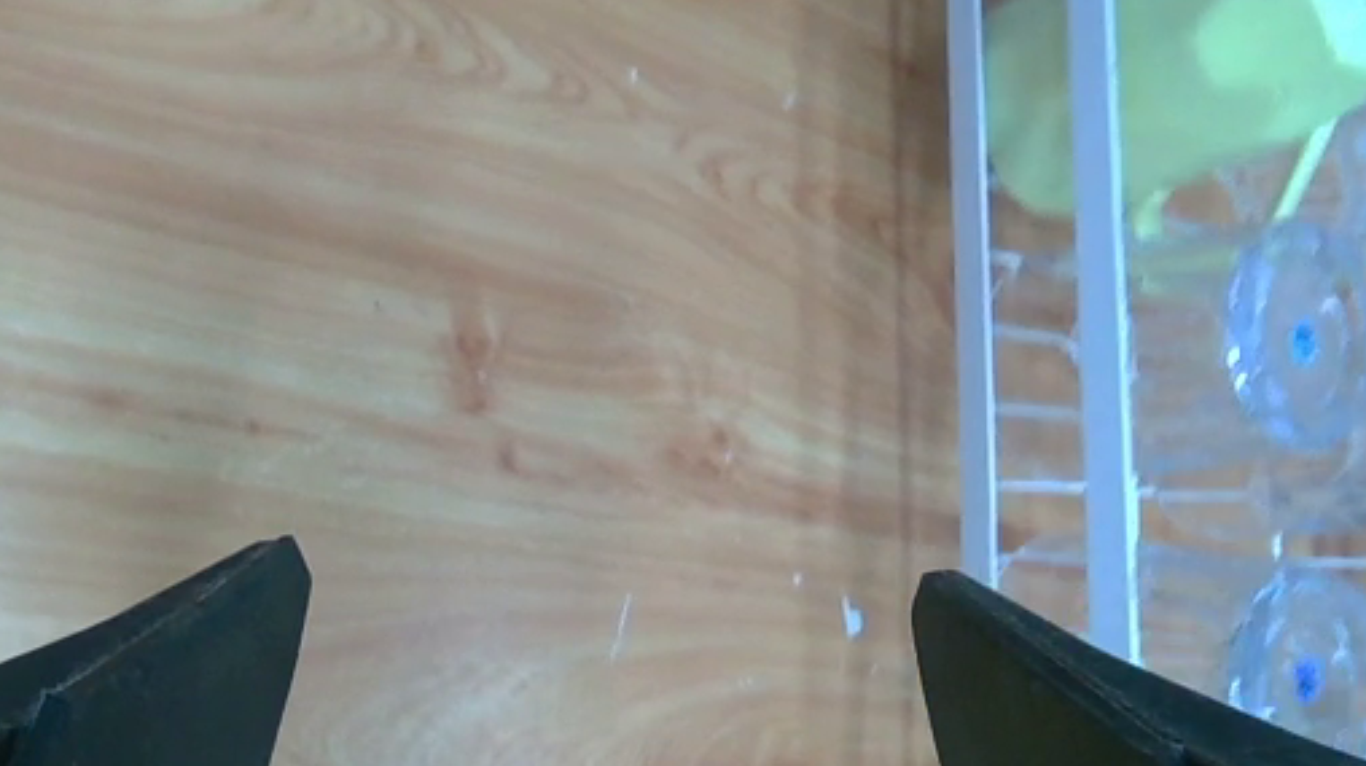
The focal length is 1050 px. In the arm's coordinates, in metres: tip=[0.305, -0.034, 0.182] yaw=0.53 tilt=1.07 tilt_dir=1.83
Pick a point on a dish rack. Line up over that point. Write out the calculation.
Dish rack: at (1111, 498)
Spot straight below the gripper: (354, 578)
Error right in the image: about 0.189 m
Error up in the image: about 0.026 m
Image right, in the arm's axes = (cos(yaw), sin(yaw)) = (cos(0.53), sin(0.53)) = (0.863, 0.506)
Image up, in the arm's axes = (-sin(yaw), cos(yaw)) = (-0.506, 0.863)
Move = error right * image right + error up * image up = 0.189 * (0.863, 0.506) + 0.026 * (-0.506, 0.863) = (0.150, 0.118) m
Target = tip + move = (0.305, -0.034) + (0.150, 0.118) = (0.455, 0.084) m
Length of the move = sqrt(0.150^2 + 0.118^2) = 0.191 m
Already lined up (within 0.02 m)? 0.191 >= 0.02, so no
